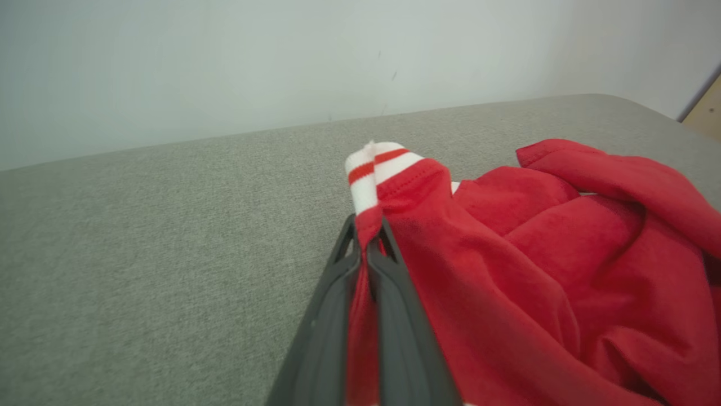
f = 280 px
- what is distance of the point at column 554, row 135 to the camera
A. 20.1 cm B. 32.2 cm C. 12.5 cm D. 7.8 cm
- B. 32.2 cm
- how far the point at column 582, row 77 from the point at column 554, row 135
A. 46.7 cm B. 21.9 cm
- A. 46.7 cm
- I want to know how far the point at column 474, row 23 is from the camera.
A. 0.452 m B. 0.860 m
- A. 0.452 m
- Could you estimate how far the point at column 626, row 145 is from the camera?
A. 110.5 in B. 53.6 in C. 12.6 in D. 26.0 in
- C. 12.6 in
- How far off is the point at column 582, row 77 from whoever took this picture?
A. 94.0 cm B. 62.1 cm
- B. 62.1 cm
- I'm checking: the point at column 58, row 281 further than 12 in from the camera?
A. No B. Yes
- A. No
